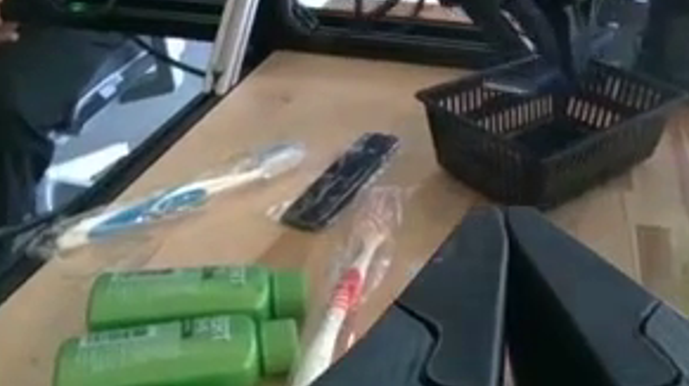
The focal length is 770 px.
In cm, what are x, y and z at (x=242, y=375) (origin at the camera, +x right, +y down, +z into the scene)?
(-4.1, 7.5, 34.0)

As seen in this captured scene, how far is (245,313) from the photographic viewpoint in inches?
14.41

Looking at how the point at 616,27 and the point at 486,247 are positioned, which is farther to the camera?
the point at 616,27

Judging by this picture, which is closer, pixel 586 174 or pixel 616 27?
pixel 586 174

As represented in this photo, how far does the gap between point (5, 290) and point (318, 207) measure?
6.64 inches

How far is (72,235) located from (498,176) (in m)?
0.245

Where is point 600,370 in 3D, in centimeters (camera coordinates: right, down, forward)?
(2.1, 1.5, 6.3)

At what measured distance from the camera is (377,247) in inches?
17.28

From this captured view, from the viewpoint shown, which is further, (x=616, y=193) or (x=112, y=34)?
(x=112, y=34)

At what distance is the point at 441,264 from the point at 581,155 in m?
0.392

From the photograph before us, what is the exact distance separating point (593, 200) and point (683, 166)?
3.45 inches

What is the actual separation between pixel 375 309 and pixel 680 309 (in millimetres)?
157

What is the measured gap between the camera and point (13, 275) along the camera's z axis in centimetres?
42.0

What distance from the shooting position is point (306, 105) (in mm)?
607

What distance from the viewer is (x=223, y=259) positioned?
433mm

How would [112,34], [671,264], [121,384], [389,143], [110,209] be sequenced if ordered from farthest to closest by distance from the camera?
[112,34] > [389,143] > [110,209] > [671,264] > [121,384]

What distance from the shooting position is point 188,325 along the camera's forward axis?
13.86 inches

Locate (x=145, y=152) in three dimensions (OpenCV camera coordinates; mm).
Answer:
(-133, -29, 542)

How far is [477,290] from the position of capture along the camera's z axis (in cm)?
7.8

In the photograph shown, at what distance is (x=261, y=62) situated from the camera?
0.691m

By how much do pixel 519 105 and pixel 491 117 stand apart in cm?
3.1

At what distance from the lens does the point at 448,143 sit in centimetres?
49.4

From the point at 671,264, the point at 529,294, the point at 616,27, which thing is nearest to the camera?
the point at 529,294
